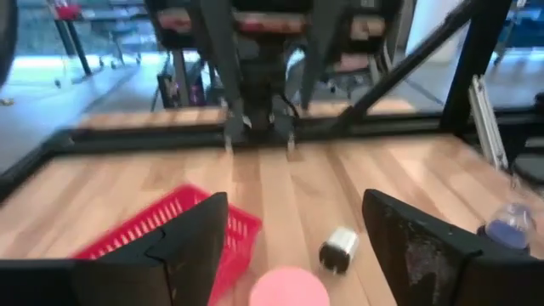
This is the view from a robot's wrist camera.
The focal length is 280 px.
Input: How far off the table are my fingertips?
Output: ~170 millimeters.
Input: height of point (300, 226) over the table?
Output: ~0 millimeters.
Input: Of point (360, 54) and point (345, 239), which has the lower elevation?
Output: Point (345, 239).
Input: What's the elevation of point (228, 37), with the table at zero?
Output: ~217 millimeters.
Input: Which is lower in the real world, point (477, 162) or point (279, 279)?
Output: Point (477, 162).
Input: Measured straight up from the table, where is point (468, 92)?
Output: ~83 millimeters.
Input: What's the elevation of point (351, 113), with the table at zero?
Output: ~46 millimeters.
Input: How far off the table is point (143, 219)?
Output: ~50 millimeters.
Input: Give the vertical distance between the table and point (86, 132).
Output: ~18 millimeters.
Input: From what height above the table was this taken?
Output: ~244 millimeters.
